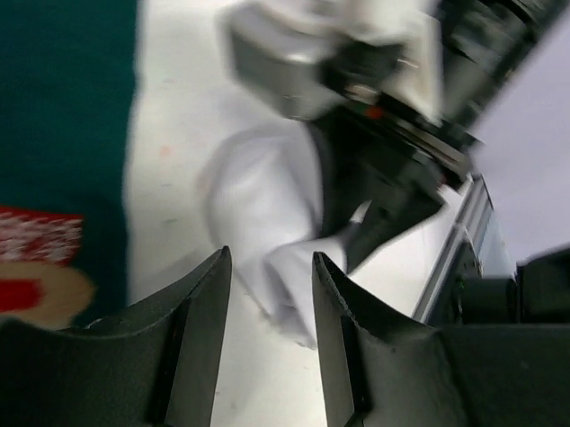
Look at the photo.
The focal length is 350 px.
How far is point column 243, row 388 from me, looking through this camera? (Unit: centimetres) 20.0
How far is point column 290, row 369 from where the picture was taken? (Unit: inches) 9.0
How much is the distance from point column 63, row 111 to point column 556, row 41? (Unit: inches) 24.0
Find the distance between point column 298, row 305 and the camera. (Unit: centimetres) 20.4
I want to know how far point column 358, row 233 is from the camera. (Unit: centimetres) 20.3
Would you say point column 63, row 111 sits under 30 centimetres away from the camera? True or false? true
